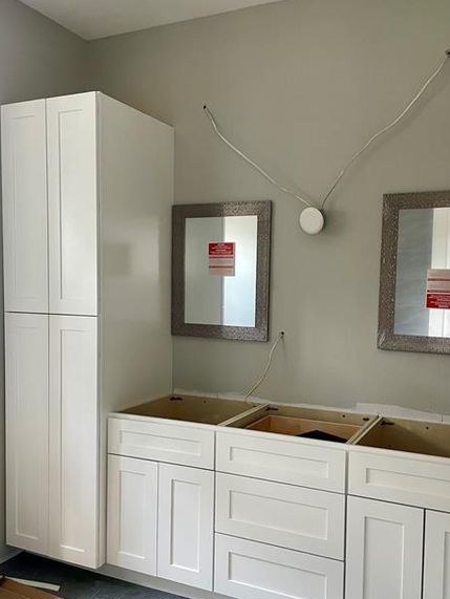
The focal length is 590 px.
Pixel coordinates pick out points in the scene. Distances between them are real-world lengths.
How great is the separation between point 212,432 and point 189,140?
1.52 metres

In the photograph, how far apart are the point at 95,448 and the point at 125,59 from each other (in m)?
2.05

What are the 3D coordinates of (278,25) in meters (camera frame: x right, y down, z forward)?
(0.25, -1.28, 2.82)

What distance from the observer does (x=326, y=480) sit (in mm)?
2168

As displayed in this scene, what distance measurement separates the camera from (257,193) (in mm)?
2874

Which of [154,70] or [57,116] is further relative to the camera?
[154,70]

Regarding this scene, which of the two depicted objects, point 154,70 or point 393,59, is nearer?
point 393,59

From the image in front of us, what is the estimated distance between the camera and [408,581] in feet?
6.66

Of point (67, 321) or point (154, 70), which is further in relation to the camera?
point (154, 70)

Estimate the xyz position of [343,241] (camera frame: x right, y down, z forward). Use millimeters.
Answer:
(541, -262, 2694)

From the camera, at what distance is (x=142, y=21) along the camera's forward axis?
3.05 meters

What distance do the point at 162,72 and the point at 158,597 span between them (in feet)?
8.36

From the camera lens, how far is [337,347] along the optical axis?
8.86 feet

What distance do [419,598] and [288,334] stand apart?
1250 mm

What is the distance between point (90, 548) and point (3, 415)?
0.75 meters

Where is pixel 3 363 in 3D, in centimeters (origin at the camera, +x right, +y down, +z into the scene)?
(-106, 31, 279)

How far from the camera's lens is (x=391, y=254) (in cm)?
257

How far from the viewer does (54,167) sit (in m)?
2.62

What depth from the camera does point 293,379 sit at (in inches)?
111

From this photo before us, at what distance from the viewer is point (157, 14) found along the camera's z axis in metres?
2.96

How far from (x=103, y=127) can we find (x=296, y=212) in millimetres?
948
